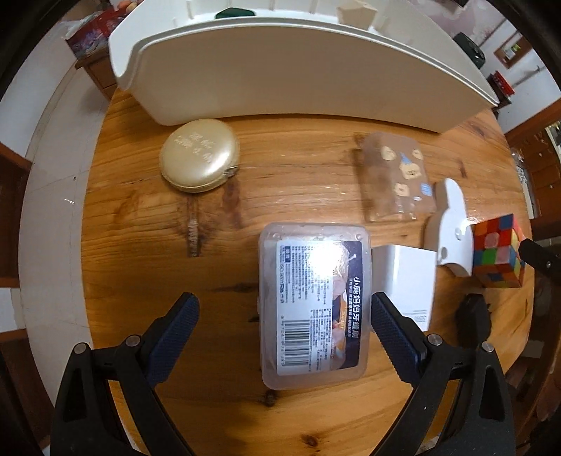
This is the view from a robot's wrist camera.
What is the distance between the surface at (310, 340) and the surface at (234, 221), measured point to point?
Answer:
Close to 0.079 m.
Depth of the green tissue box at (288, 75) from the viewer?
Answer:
I don't see a green tissue box.
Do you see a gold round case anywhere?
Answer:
Yes
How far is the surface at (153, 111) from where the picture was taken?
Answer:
Estimated at 0.103 m.
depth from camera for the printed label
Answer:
It's 0.092 m away.
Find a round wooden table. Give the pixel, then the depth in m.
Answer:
(140, 246), 0.117 m
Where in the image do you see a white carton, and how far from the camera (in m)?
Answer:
(407, 280), 0.109 m
